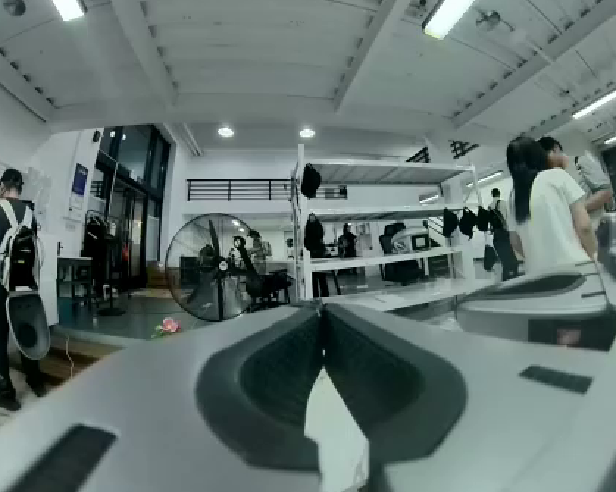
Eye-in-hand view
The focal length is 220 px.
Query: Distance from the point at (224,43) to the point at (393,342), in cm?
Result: 228.7 cm
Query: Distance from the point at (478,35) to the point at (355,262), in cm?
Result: 243.8 cm
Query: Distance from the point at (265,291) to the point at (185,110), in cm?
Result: 246.2 cm
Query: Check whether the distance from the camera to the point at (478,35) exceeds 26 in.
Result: yes
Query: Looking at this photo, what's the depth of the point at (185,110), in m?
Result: 1.977 m
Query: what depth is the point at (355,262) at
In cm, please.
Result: 173.8 cm
